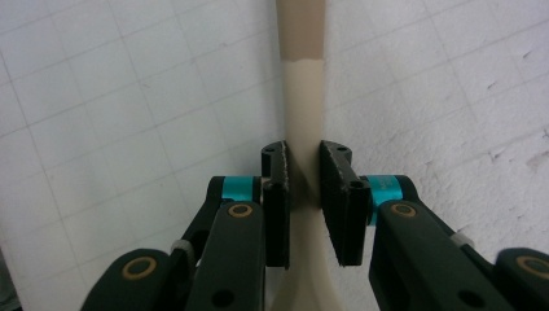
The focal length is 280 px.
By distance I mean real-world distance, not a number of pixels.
The straight-line distance between the spot at pixel <346, 55> and the spot at pixel <47, 206> is 13 centimetres.
The spot at pixel <47, 206> has a depth from the camera of 11 centimetres.
The spot at pixel <392, 166> lies at roughly 11 centimetres from the camera.
Along the camera's viewing axis, the spot at pixel <73, 106> is 11 centimetres out.
